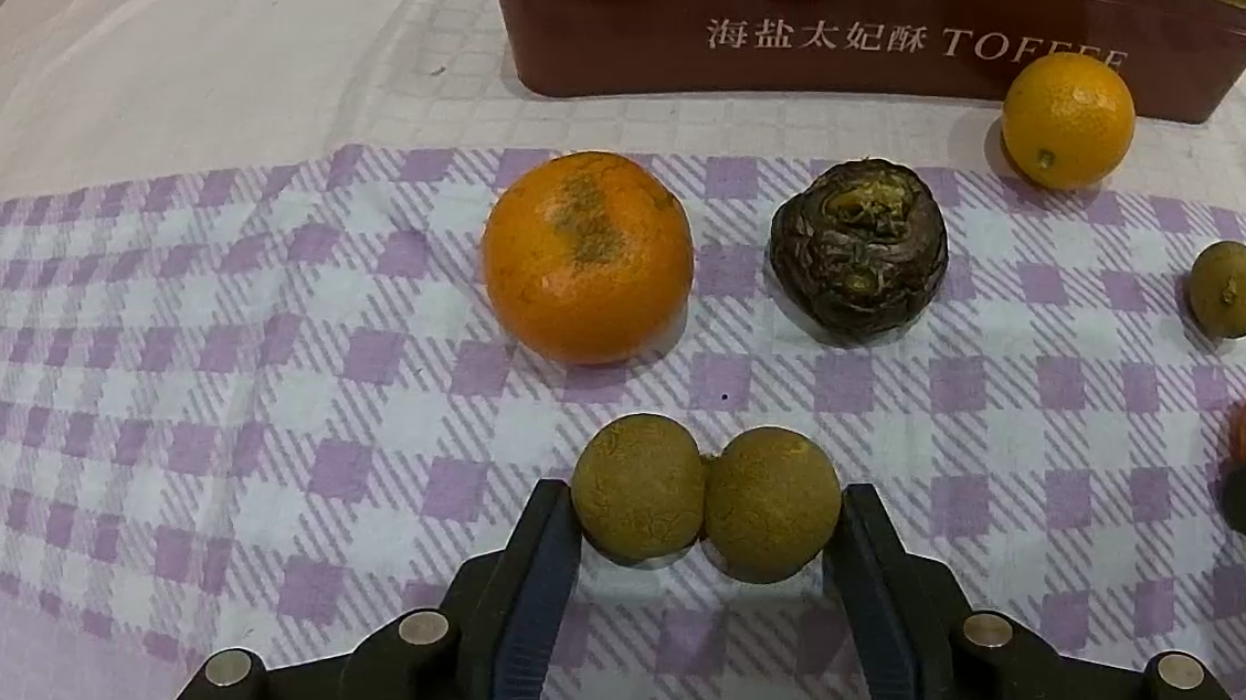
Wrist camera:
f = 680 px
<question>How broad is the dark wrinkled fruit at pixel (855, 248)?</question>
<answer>Around 1.4 inches.</answer>
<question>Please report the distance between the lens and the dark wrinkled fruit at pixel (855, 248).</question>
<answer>Around 5.1 inches.</answer>
